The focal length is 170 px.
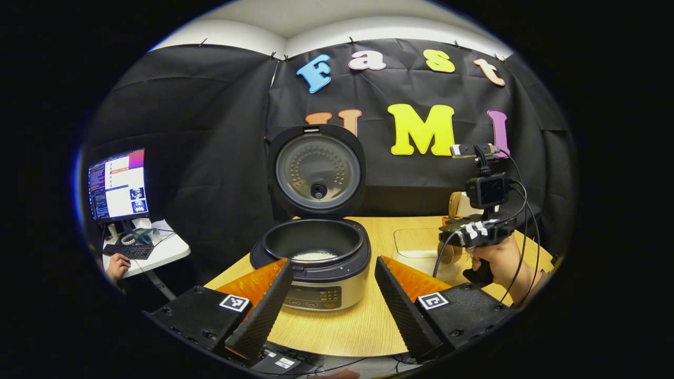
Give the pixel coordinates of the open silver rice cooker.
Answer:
[315, 258]

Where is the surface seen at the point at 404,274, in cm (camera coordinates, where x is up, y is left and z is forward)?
(-6.9, -5.1, 10.2)

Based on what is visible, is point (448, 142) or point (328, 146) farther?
point (448, 142)

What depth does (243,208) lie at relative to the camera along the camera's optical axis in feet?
2.849

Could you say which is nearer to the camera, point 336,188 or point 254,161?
point 336,188

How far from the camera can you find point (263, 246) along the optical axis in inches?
11.01

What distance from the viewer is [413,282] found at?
8.9cm

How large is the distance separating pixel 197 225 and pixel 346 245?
81.8 centimetres

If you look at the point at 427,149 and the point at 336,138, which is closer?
the point at 336,138

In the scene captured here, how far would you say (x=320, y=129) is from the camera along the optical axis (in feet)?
1.037

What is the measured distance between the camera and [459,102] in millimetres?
532

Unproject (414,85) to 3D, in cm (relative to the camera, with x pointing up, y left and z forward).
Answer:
(61.3, -39.6, 61.4)

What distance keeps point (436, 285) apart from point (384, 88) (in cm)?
92.7

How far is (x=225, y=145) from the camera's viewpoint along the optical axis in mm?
729

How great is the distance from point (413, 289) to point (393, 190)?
0.735 meters

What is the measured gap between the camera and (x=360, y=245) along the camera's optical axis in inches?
10.69

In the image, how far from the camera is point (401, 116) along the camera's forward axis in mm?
683

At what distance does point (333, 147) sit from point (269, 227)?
0.886 metres
